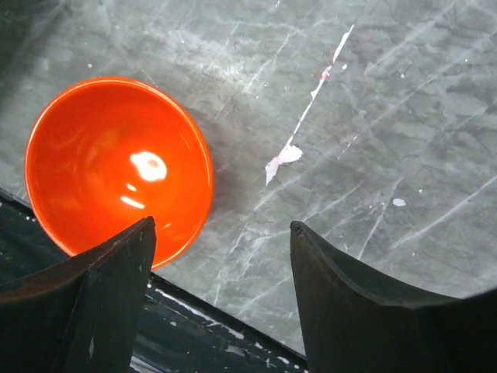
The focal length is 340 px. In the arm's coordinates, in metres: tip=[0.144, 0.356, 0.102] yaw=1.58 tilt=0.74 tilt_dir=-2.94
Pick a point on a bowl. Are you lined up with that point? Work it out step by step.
Bowl: pixel (119, 169)
Where the gripper would land if lowered straight down: (248, 192)
Error right in the image ≈ -0.089 m
Error up in the image ≈ 0.016 m
Image right, in the arm's axes = (cos(yaw), sin(yaw)) = (cos(1.58), sin(1.58)) = (-0.009, 1.000)
Image up, in the arm's axes = (-sin(yaw), cos(yaw)) = (-1.000, -0.009)
Move = error right × image right + error up × image up = -0.089 × (-0.009, 1.000) + 0.016 × (-1.000, -0.009) = (-0.015, -0.089) m
Goal = tip + move = (0.144, 0.356) + (-0.015, -0.089) = (0.129, 0.267) m
Distance to move = √((-0.015)² + (-0.089)²) = 0.090 m
Lined up (within 0.02 m)? 0.090 ≥ 0.02, so no
